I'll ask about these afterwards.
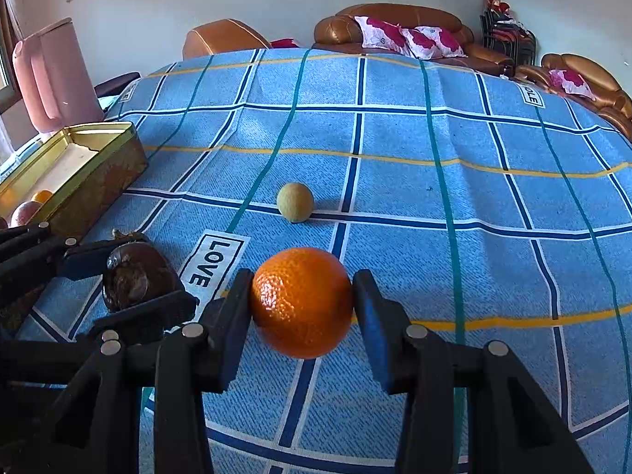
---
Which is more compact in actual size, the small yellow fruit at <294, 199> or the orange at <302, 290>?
the small yellow fruit
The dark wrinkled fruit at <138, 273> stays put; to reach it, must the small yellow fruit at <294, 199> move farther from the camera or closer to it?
closer
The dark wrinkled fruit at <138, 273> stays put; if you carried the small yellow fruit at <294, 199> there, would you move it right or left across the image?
left
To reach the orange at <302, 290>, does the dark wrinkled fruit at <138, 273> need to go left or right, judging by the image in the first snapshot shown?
right
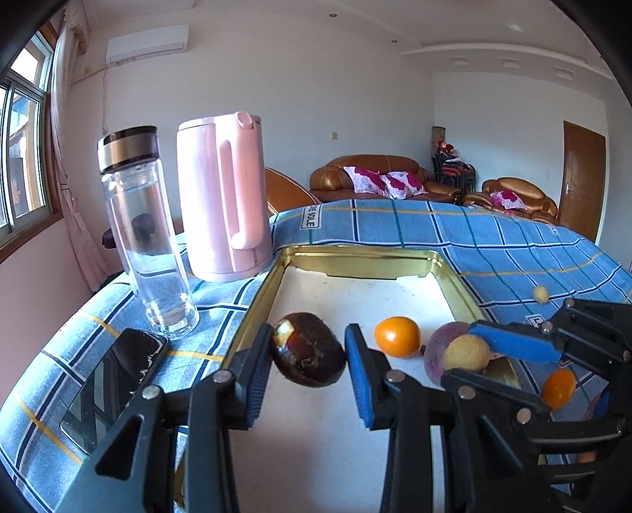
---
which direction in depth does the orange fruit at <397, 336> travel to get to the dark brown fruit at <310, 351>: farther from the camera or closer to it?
closer
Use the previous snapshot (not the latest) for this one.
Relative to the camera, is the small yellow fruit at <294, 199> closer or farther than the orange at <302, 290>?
farther
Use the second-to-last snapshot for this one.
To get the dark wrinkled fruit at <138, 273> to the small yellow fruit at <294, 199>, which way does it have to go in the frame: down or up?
up
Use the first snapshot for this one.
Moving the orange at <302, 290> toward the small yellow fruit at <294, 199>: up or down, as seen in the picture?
up
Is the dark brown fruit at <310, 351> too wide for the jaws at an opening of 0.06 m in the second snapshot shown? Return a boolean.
false
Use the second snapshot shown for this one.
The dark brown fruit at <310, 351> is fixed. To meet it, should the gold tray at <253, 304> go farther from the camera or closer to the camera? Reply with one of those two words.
closer
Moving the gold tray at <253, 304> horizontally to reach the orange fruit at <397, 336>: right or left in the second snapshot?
right
